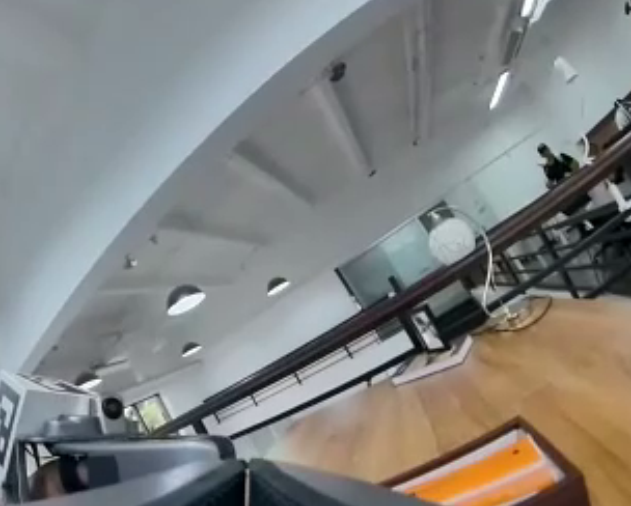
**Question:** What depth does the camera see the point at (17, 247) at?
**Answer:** 2.11 metres.

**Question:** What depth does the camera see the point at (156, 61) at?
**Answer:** 1.75 metres.

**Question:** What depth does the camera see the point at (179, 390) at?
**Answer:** 7.38 metres.

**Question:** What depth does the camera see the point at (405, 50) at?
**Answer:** 4.07 metres.

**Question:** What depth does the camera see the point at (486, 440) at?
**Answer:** 0.29 metres.

